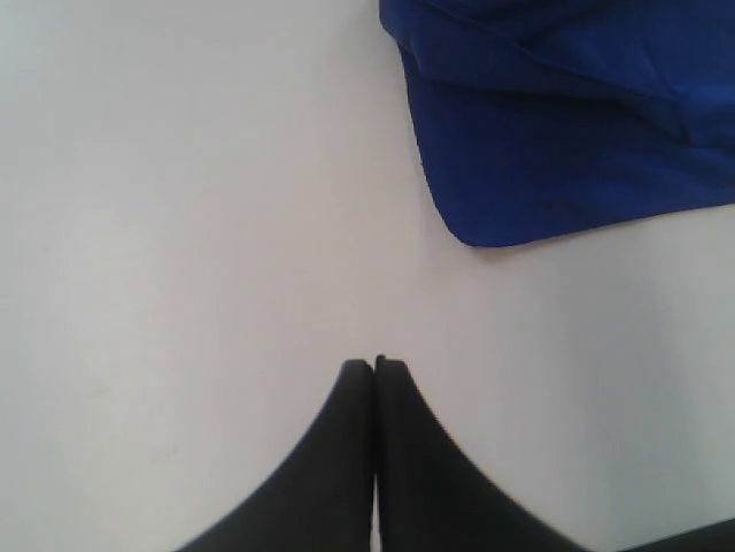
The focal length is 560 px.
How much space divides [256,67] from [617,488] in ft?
1.082

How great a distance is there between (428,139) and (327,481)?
290mm

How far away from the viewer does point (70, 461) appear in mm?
310

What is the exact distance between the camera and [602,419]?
13.35 inches

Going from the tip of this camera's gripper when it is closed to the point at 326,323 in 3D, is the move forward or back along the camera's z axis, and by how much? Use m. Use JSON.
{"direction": "forward", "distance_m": 0.213}

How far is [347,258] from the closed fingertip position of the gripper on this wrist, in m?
0.221

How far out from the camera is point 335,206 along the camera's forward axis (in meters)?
0.342

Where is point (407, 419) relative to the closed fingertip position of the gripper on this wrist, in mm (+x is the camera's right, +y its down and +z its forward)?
(5, -5, -30)

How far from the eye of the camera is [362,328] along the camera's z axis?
335mm

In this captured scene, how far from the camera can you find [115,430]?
1.033ft

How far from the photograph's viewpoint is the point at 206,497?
314 mm

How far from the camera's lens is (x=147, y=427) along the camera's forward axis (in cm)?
31.6

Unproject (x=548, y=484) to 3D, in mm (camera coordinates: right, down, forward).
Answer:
(106, 136, 331)

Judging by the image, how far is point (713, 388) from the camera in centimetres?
34.7

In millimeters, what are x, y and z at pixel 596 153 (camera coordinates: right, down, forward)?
(142, -59, 349)

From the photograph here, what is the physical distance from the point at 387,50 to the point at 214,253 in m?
0.165

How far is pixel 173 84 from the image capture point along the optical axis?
0.341 metres

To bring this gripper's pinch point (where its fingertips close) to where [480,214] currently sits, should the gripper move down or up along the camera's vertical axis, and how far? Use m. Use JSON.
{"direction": "up", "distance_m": 0.054}

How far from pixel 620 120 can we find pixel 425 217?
5.25 inches

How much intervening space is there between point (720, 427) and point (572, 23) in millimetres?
261

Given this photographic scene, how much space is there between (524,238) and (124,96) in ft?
0.829

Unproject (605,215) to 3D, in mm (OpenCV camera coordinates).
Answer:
(147, -21, 348)
